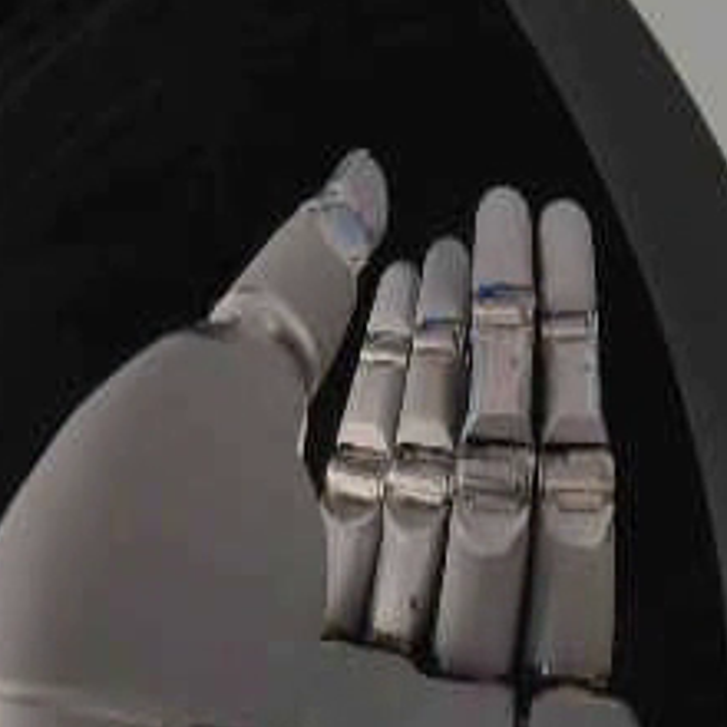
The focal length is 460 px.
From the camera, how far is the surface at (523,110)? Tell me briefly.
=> Approximately 74.4 cm.
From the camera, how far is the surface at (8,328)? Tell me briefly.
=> Approximately 84.9 cm.
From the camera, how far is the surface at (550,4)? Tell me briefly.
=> Approximately 32.3 cm.
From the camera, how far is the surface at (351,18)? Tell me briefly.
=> Approximately 83.9 cm.
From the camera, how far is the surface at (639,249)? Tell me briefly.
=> Approximately 31.7 cm.
